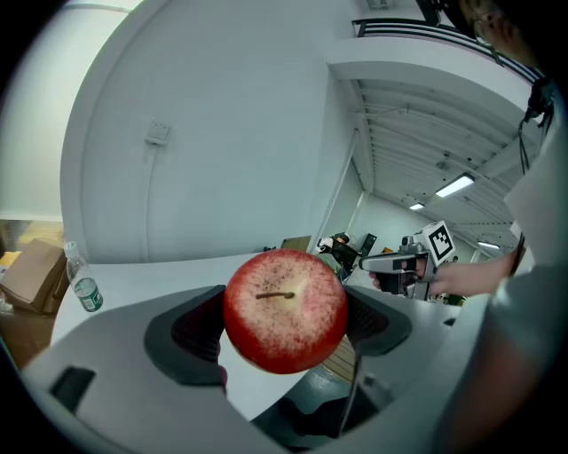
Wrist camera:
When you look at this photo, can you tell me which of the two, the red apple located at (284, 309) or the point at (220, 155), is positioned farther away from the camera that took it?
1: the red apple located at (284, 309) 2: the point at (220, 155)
2

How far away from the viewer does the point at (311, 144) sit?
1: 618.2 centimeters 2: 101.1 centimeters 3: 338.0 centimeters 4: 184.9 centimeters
2

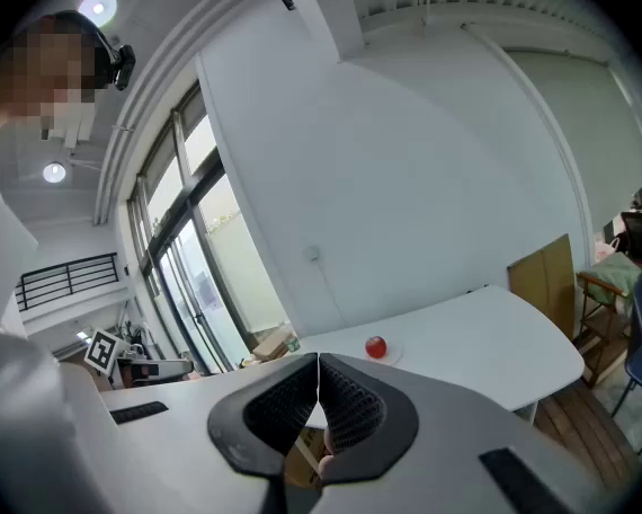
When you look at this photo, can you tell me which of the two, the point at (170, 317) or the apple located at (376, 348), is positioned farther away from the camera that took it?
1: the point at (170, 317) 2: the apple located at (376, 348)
1

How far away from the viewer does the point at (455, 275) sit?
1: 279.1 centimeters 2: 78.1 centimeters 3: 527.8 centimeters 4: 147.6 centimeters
2

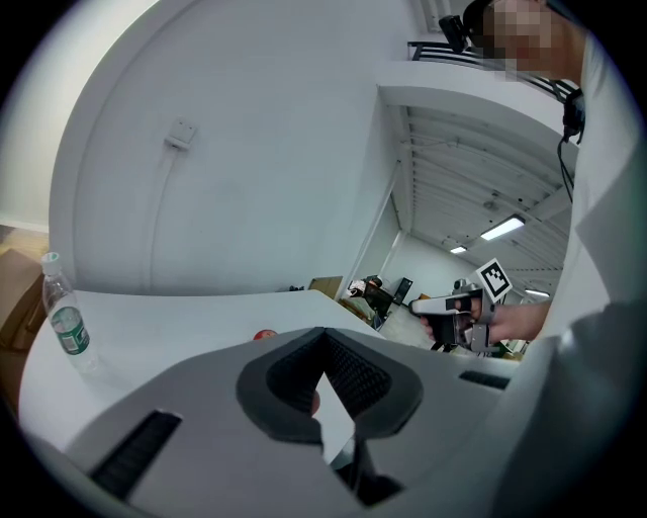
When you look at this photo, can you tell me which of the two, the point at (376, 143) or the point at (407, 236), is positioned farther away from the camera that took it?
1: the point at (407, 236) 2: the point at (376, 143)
1

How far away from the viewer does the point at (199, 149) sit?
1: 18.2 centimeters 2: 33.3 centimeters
2

